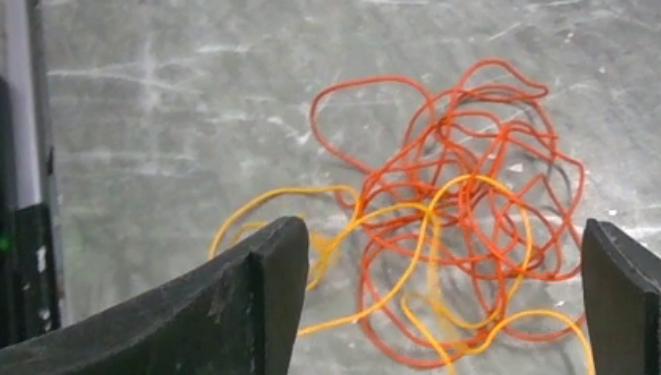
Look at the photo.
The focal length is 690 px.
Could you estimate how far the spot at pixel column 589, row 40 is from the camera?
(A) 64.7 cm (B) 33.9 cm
B
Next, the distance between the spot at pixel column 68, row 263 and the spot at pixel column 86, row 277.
1.2 cm
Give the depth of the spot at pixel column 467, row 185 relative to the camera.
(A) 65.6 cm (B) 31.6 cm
B
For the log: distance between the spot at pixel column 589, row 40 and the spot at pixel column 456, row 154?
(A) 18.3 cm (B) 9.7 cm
B
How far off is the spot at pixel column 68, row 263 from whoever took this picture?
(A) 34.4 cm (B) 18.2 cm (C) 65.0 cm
A
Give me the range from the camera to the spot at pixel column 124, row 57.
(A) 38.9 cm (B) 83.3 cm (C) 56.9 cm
A
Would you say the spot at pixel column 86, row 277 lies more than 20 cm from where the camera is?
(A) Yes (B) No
A
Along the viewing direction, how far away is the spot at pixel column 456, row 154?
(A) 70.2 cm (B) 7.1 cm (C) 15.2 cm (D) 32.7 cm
D
